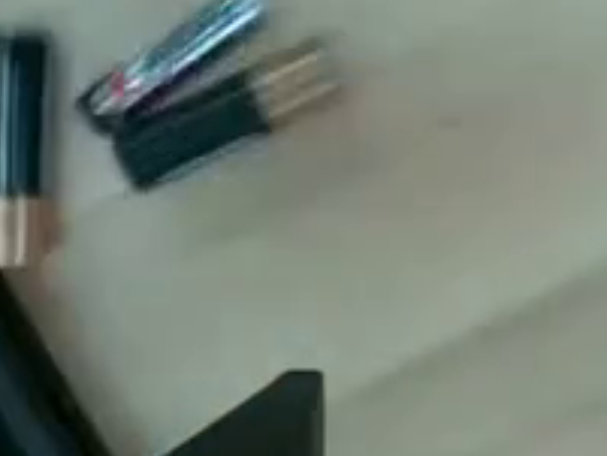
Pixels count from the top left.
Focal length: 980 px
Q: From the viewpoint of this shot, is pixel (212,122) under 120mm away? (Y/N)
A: N
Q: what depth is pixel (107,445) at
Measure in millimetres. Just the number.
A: 230
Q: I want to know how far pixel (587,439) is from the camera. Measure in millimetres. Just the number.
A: 224
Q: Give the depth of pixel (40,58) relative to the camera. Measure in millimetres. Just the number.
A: 206
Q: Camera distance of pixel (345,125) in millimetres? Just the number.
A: 212
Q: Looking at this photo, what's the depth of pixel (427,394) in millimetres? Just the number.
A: 224
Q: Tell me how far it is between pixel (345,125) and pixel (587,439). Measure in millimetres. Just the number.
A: 92
